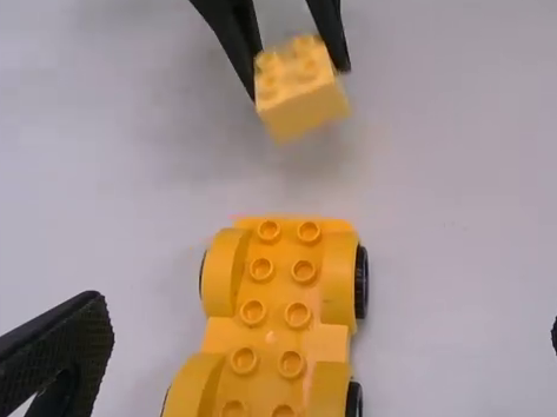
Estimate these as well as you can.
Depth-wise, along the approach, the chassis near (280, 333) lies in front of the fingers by 0.043 meters.
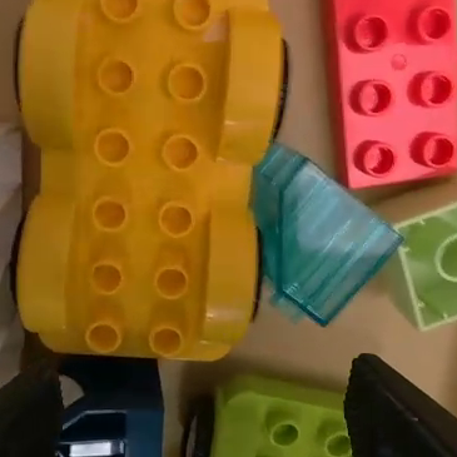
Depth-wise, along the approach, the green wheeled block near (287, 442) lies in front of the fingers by 0.025 meters.
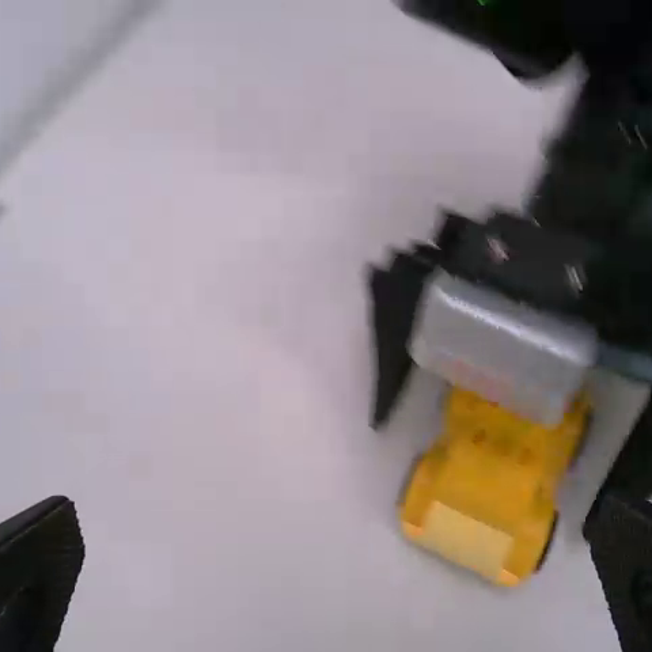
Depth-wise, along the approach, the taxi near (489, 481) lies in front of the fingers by 0.094 meters.
